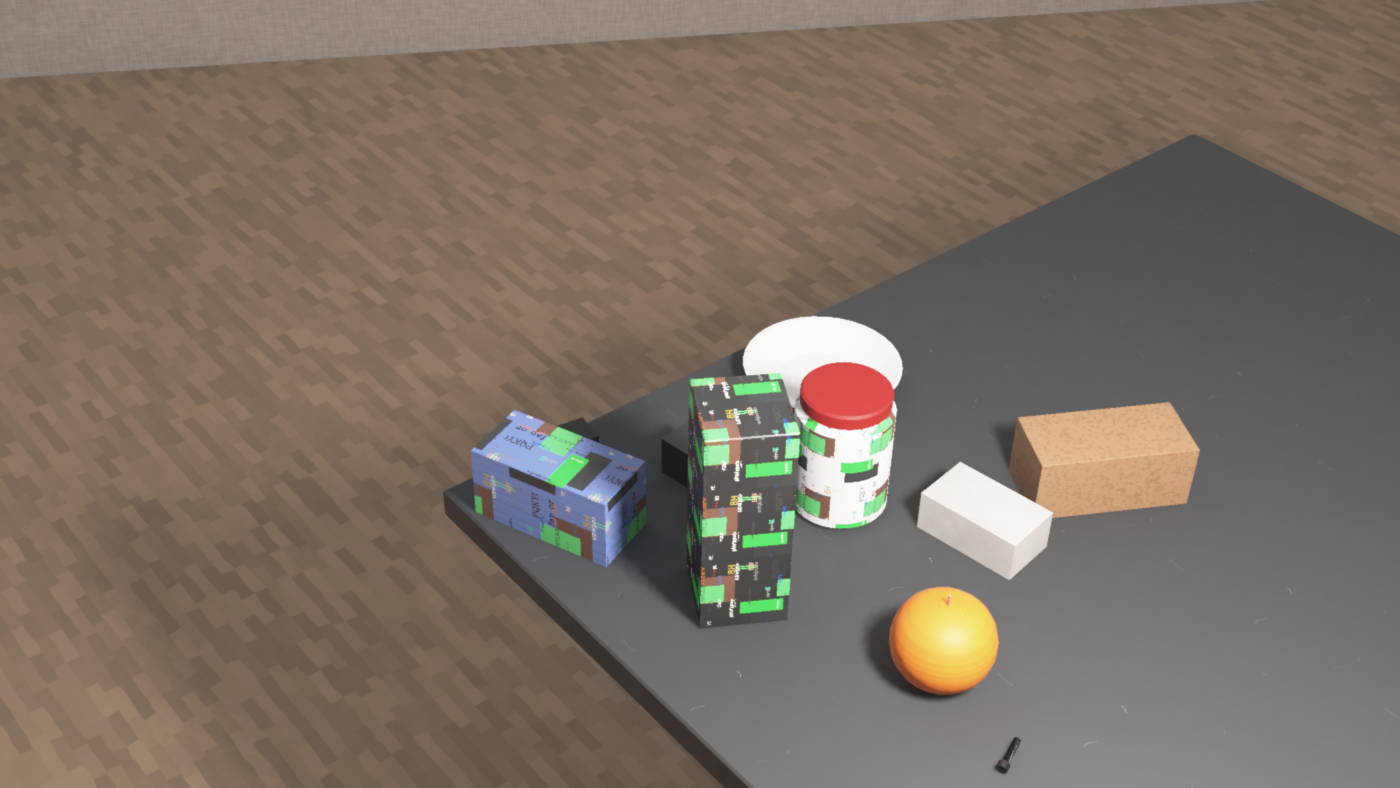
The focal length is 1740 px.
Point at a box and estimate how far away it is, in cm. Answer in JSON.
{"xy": [559, 487], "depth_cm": 140.6}
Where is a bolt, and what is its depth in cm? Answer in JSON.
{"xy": [1008, 756], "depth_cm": 127.2}
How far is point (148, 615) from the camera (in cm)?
235.1
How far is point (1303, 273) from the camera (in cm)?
179.2
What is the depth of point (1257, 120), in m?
3.485
